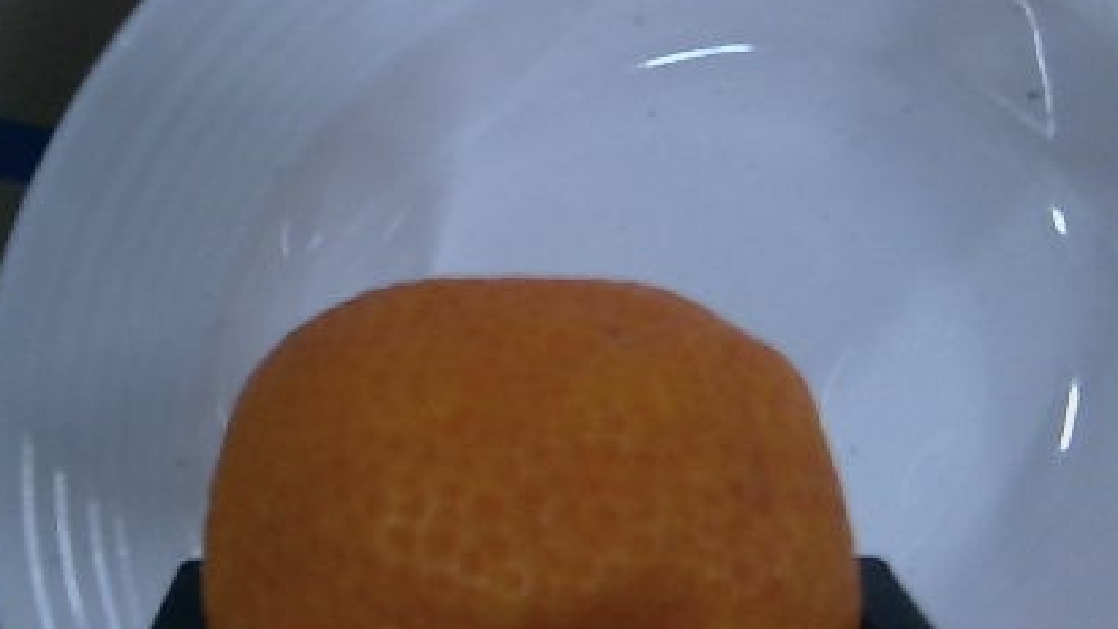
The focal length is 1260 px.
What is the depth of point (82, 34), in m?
0.20
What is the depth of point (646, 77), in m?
0.19
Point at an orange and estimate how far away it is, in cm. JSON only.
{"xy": [542, 559], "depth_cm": 12.0}
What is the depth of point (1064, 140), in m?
0.19
